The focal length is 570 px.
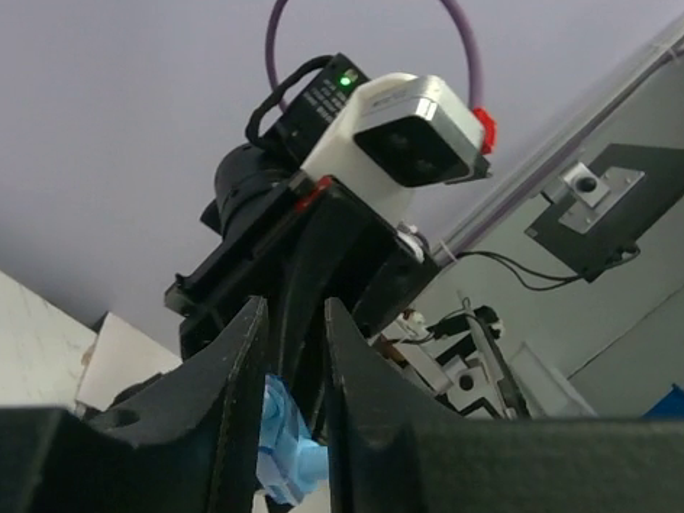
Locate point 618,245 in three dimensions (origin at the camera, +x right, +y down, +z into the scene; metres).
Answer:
(0.342, -0.014, 0.710)

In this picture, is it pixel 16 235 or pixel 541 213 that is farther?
pixel 541 213

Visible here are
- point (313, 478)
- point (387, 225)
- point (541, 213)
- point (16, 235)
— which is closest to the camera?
point (313, 478)

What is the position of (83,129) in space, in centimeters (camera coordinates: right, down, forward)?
(-33.0, -16.2, 70.2)

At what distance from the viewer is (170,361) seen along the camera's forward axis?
84.8 cm

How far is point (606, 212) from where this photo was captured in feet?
2.59

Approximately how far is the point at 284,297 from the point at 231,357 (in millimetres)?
126

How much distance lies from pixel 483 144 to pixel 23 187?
67.0cm

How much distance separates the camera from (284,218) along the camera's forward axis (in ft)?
0.80

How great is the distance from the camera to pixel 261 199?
0.914 ft

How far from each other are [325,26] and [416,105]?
53.1 cm

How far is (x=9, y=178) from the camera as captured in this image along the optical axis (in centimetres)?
70.9

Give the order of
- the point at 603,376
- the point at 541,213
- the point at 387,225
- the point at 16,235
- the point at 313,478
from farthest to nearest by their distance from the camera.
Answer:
1. the point at 603,376
2. the point at 541,213
3. the point at 16,235
4. the point at 387,225
5. the point at 313,478

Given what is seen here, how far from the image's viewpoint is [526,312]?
287.2 cm

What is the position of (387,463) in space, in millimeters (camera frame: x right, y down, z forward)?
(3, 14, 39)

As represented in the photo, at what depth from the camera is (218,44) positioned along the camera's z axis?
68.6 cm

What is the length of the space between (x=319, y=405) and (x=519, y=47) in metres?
0.66

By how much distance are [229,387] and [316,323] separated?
15.4cm

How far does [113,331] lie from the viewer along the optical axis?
2.613ft

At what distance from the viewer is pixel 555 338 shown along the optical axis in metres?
2.95

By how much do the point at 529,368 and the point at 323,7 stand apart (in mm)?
2643

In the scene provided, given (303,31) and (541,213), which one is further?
(541,213)

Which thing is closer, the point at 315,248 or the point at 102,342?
the point at 315,248
